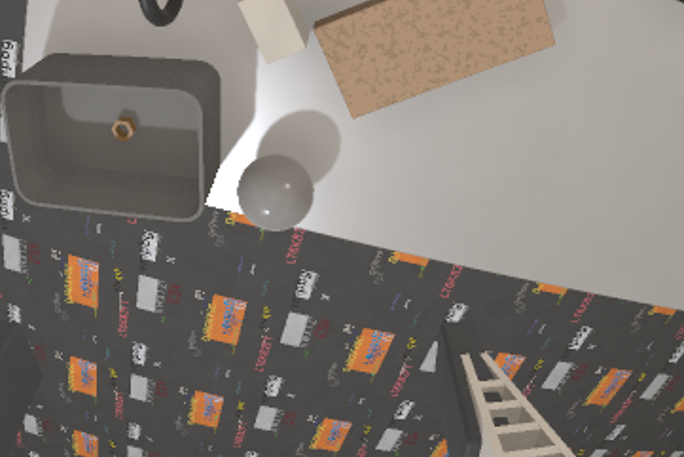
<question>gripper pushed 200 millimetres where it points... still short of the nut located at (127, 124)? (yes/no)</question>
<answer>yes</answer>
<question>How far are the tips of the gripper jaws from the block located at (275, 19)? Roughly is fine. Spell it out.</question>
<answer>two hundred eighty-three millimetres</answer>
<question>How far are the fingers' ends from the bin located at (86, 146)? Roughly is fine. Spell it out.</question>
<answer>three hundred eighty-one millimetres</answer>
